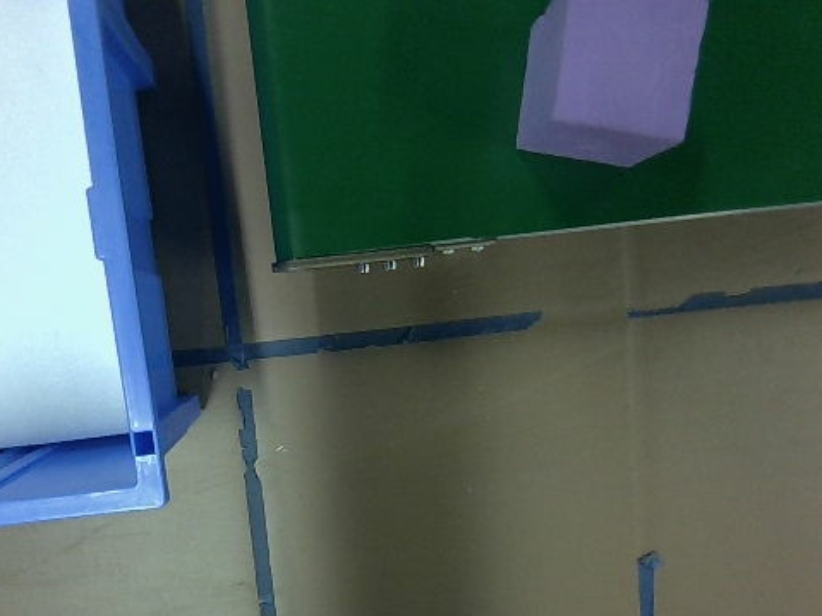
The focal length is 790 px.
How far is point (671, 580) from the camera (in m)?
0.49
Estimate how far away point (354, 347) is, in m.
0.48
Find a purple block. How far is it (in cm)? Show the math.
Position in the image: (613, 64)
Opposite edges: (527, 65), (692, 87)
Apparent size = sqrt((692 - 527)^2 + (87 - 65)^2) = 166 px
Actual size: about 7.7 cm
Depth = focal length * actual size / apparent size = 790 * 7.7 / 166 = 36.6 cm
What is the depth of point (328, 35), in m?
0.39
